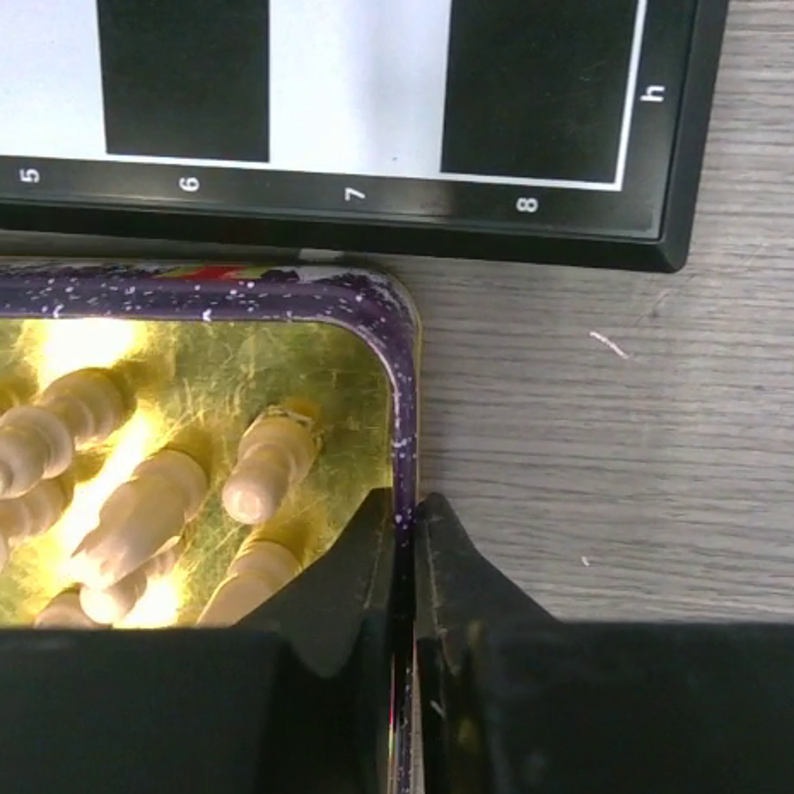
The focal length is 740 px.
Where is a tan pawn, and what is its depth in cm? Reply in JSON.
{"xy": [21, 453], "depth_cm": 14.5}
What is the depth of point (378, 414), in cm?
16.1
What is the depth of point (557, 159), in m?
0.131
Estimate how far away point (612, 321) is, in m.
0.156
